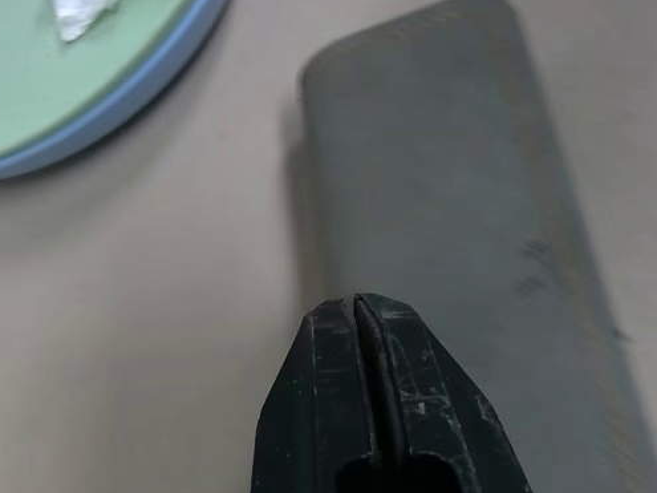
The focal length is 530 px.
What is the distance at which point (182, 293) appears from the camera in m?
0.141

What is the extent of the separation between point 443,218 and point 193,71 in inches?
3.74

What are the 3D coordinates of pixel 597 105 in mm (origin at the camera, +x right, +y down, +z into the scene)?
(66, -34, 131)

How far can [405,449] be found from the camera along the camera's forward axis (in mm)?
62

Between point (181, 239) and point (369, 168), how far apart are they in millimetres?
61

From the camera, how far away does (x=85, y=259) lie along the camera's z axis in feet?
0.492

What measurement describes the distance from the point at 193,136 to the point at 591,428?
0.122 metres

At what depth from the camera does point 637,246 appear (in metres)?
0.122

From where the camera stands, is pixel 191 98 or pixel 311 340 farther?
pixel 191 98

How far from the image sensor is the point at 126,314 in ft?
0.469

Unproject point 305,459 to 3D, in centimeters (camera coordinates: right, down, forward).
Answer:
(-0.3, 2.5, 6.0)

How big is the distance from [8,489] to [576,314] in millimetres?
148

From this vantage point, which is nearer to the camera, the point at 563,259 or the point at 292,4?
the point at 563,259

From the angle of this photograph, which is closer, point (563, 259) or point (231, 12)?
point (563, 259)

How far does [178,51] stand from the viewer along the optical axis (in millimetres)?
153

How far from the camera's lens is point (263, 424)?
0.066 m

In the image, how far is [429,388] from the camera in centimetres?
7.0

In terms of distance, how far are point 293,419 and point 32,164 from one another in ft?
0.431

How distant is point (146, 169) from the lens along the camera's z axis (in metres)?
0.153

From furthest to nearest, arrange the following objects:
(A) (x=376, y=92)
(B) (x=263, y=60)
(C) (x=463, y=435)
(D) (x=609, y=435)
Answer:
(B) (x=263, y=60) > (A) (x=376, y=92) > (D) (x=609, y=435) > (C) (x=463, y=435)

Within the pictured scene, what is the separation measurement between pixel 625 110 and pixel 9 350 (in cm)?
17.8

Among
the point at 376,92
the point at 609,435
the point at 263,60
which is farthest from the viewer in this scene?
the point at 263,60

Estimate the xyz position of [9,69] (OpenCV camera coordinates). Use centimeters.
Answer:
(-11.3, -6.3, 17.9)
